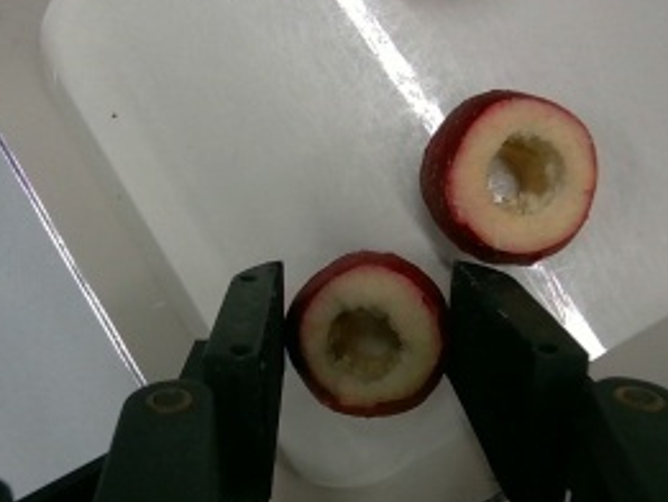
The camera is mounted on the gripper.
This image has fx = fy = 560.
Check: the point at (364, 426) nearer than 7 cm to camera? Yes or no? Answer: No.
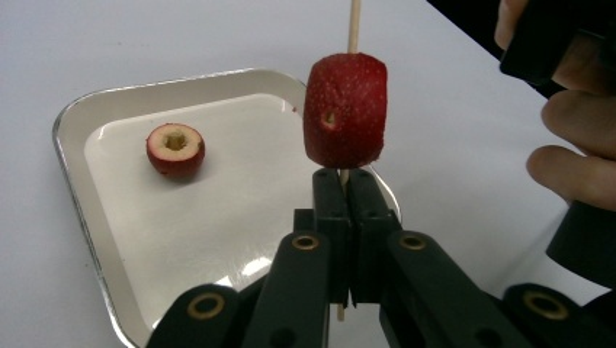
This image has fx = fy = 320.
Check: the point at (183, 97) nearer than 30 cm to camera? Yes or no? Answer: Yes.
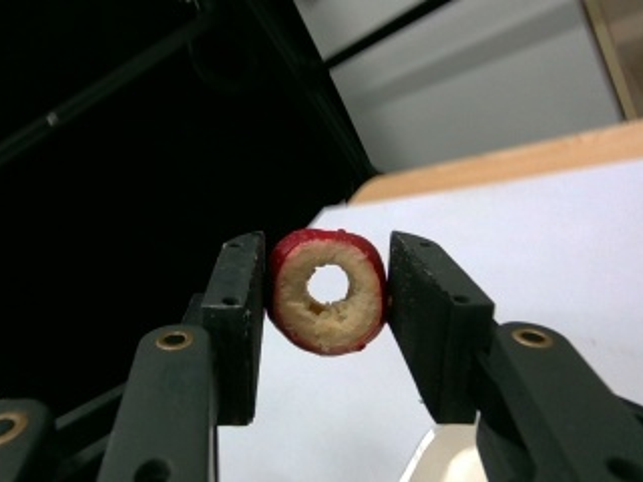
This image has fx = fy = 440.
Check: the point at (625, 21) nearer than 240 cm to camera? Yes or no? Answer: Yes.
